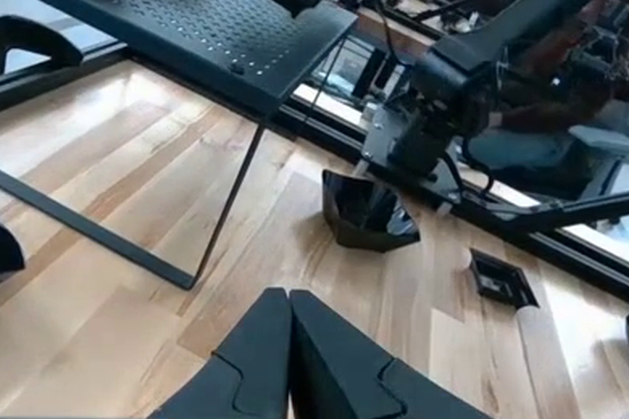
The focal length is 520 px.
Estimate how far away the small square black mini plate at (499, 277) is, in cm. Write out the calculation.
True size ~ 6.7 cm
Opposite edges: (471, 269), (535, 295)
Size in the image = sqrt((535 - 471)**2 + (295 - 269)**2) = 69 px
Depth = focal length * true size / size in the image = 520 * 6.7 / 69 = 50.5 cm
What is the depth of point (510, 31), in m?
0.554
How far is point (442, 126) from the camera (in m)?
0.587
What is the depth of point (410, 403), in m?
0.062
